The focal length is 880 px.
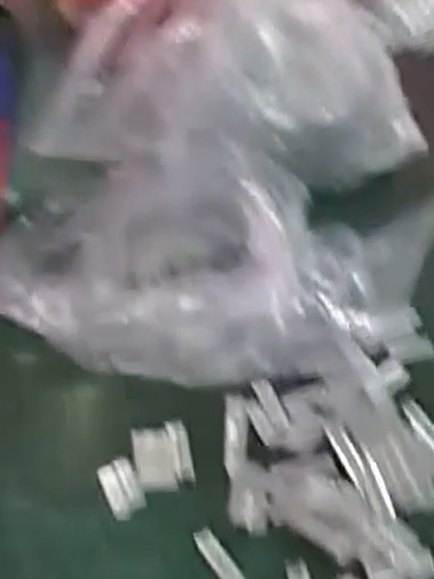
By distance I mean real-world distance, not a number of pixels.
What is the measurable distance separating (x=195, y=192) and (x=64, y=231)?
80mm

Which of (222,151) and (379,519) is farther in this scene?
(222,151)

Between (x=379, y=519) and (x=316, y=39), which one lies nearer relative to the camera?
(x=379, y=519)

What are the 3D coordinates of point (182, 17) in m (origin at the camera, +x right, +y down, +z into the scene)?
(-0.021, -0.171, 0.593)

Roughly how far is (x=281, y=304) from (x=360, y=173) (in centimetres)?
14.8

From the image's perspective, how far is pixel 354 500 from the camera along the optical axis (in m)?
0.378

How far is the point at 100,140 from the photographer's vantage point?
1.860 ft

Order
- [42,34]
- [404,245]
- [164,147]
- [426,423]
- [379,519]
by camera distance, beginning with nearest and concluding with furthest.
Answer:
[379,519], [426,423], [404,245], [164,147], [42,34]

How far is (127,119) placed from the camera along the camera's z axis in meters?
0.557

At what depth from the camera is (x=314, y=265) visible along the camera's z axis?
1.486ft

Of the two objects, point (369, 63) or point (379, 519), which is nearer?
point (379, 519)

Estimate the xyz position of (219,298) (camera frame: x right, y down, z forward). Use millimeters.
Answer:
(1, 5, 442)

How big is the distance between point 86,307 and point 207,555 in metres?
0.150

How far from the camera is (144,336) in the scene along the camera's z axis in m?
0.445

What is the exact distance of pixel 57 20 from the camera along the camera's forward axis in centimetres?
81.0

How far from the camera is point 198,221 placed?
1.621 ft

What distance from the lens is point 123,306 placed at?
1.481 ft

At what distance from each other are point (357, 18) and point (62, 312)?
21.8cm

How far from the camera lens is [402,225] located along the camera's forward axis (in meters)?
0.460

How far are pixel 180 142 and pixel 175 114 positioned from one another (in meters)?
0.022

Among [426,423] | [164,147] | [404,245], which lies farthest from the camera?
[164,147]

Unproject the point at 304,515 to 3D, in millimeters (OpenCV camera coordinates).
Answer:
(39, 100, 380)

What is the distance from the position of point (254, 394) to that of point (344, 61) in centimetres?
19.2
